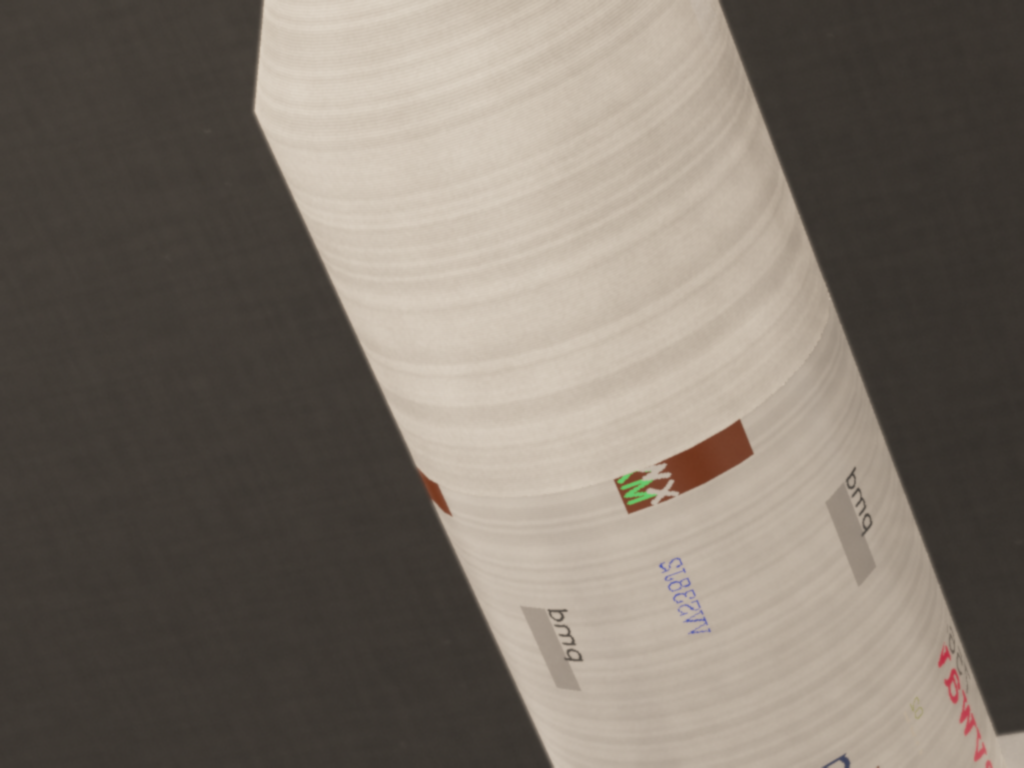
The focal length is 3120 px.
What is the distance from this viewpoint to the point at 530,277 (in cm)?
55.6

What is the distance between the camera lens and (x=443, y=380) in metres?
0.575

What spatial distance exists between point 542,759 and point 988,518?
170mm

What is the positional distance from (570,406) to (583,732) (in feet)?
0.260

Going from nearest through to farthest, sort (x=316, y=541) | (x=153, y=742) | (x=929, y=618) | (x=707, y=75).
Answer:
1. (x=707, y=75)
2. (x=929, y=618)
3. (x=316, y=541)
4. (x=153, y=742)

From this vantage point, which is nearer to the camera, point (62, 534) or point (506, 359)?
point (506, 359)

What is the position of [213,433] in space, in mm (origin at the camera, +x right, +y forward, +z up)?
(-88, 917, -15)

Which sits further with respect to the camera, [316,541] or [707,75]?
[316,541]

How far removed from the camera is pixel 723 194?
22.33 inches

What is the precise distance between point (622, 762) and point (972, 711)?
0.077m

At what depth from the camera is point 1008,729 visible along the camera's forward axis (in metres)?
0.904

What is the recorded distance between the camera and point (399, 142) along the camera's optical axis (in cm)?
54.7

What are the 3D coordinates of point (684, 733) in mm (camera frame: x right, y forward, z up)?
(33, 603, -68)

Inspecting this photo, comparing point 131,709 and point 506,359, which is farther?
point 131,709

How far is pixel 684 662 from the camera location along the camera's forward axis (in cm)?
59.4

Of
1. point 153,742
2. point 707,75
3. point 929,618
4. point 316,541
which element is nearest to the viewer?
point 707,75

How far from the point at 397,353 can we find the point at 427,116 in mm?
55

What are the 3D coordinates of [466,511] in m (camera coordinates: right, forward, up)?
(-0.009, 0.596, -0.024)

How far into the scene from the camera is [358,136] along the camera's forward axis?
1.804ft

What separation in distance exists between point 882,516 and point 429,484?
0.089m

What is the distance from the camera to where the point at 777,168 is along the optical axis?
1.934 ft

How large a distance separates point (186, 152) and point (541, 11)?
337mm

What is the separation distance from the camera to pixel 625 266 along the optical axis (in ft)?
1.831
